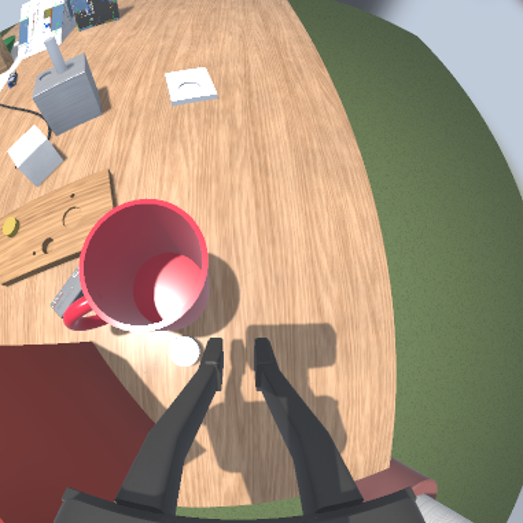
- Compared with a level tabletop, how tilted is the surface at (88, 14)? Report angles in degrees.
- 90°
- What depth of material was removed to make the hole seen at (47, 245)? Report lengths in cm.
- 0.9 centimetres
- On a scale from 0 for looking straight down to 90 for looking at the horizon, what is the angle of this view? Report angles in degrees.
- 19°
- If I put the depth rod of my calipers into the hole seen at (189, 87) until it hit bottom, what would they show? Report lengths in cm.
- 0.3 centimetres
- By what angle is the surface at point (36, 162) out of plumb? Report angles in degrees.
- 0°
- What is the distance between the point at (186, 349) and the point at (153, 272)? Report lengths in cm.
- 7.1 centimetres
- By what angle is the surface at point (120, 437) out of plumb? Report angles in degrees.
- 0°
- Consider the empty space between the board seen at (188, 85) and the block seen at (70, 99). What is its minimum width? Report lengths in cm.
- 9.1 centimetres
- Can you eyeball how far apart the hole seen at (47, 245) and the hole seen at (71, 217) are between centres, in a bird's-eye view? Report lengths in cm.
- 3.7 centimetres
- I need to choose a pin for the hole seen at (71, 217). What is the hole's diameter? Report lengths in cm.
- 2.3 centimetres
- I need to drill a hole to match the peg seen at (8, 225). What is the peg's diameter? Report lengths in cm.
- 2.1 centimetres
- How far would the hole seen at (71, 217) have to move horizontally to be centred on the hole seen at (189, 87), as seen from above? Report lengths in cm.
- 21.5 centimetres
